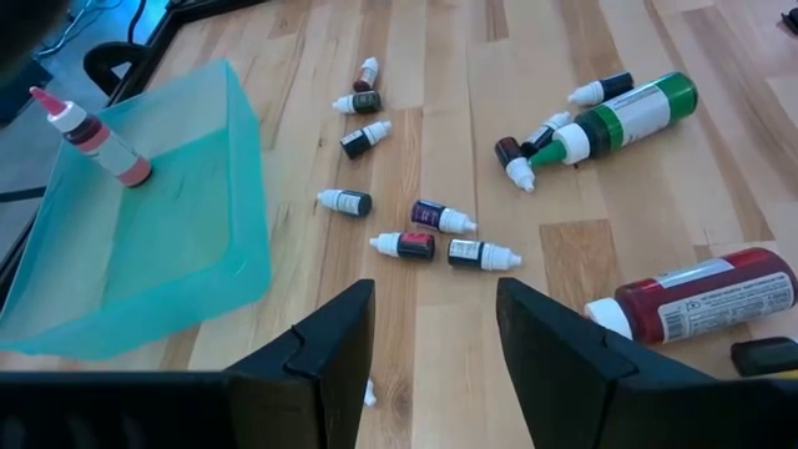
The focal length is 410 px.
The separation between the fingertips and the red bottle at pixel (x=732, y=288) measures 184 mm.
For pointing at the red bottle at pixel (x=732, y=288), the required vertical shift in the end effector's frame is down.
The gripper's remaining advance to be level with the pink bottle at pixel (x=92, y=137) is 291 mm.
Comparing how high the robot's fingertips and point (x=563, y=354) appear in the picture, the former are higher.
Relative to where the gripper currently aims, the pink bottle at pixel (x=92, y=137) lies 307 mm left and 6 mm up.
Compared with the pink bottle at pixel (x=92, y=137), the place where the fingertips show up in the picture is lower.
